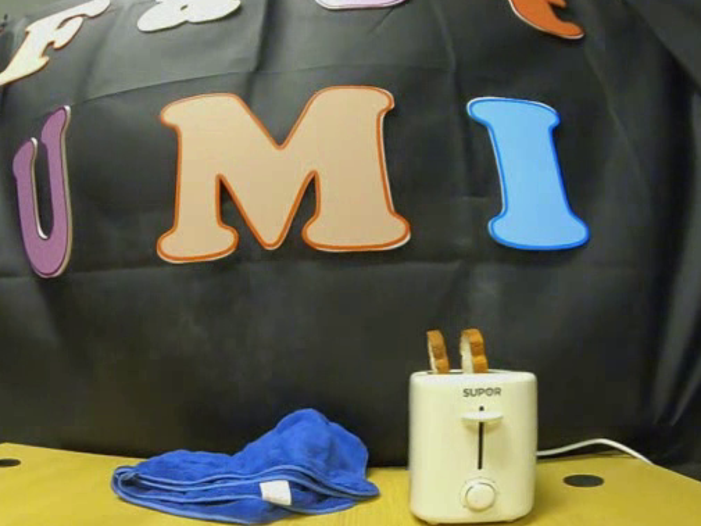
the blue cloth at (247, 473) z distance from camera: 486 mm
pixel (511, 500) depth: 371 mm
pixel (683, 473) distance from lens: 516 mm
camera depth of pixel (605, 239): 649 mm
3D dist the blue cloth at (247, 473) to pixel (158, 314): 320 mm
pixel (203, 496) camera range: 426 mm
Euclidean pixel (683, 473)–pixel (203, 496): 756 mm
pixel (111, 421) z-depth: 641 mm
